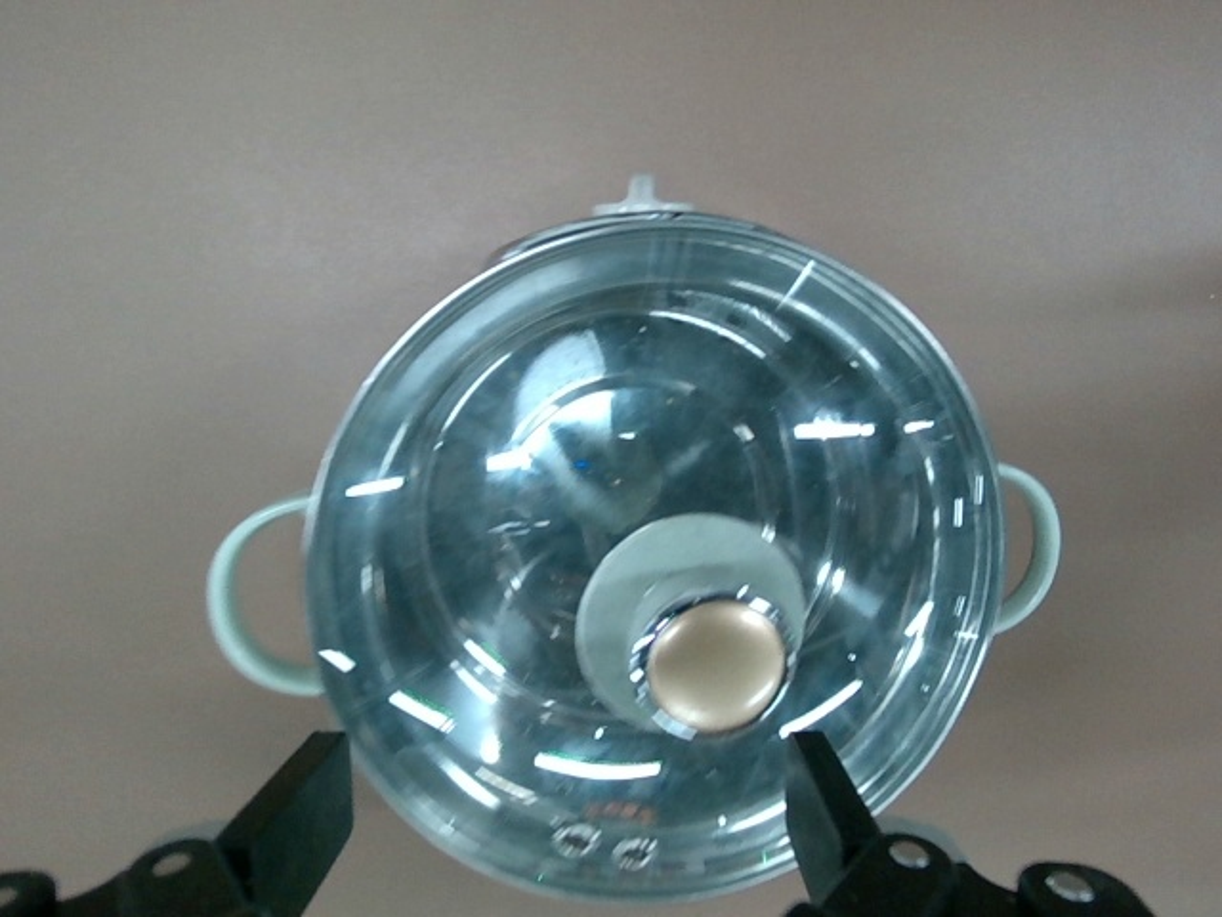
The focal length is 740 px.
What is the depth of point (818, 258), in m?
0.229
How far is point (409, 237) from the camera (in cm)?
34.7
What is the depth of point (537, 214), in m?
0.353
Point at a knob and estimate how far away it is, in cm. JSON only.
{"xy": [715, 665], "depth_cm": 18.6}
